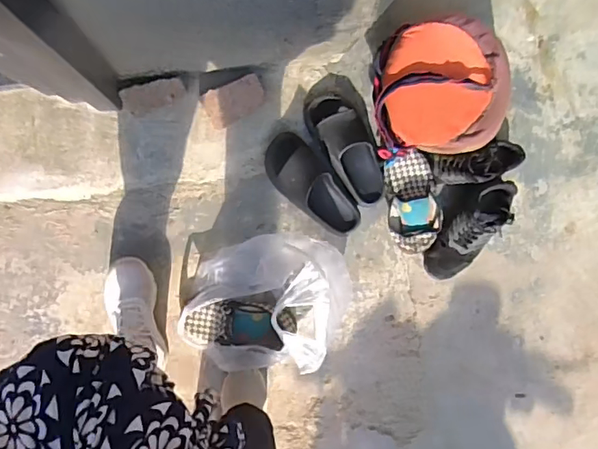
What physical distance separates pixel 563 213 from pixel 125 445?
42.11 inches

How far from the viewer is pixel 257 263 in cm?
95.9

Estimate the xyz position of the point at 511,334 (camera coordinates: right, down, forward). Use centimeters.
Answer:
(46.4, 24.1, 113.3)

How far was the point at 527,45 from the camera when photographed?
109.1cm

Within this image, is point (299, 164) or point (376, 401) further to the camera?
point (376, 401)

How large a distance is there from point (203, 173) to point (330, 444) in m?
0.622

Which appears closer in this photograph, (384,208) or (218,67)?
(218,67)

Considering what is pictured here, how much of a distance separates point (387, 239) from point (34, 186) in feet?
2.266

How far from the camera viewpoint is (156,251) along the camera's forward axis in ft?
3.325

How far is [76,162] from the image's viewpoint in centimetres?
96.7

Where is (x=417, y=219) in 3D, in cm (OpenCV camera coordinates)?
(24.0, -1.0, 104.9)

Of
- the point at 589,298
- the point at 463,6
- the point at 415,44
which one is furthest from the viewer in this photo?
the point at 589,298

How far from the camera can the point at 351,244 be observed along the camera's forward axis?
1.065m

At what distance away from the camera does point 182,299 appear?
1025 mm

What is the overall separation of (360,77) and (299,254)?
0.390m

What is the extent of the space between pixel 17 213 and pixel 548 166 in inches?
42.43

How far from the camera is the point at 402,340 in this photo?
3.601 feet

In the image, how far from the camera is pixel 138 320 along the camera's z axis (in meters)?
0.922

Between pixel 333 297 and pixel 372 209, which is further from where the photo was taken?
pixel 372 209

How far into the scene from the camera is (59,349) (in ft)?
1.316

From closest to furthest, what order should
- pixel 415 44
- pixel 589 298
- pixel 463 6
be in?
pixel 415 44, pixel 463 6, pixel 589 298

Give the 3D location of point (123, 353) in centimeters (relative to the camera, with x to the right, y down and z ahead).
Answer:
(-13.6, 10.0, 40.2)

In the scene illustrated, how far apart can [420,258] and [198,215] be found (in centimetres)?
46.3
